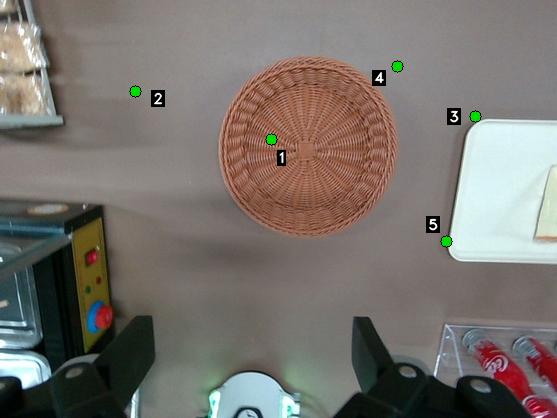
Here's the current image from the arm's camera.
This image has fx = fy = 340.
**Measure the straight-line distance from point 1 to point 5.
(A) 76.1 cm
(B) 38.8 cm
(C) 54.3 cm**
B

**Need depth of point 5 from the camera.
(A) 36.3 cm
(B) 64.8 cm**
B

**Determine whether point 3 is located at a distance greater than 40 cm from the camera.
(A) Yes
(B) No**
A

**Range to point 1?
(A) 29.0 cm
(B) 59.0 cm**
B

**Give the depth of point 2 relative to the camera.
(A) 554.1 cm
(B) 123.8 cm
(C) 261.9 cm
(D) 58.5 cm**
D

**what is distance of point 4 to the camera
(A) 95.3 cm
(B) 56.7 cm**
B

